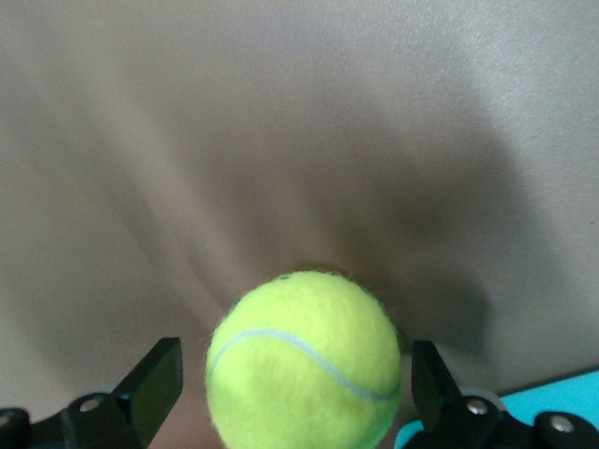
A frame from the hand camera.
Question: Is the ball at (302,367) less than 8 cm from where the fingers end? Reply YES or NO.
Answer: YES

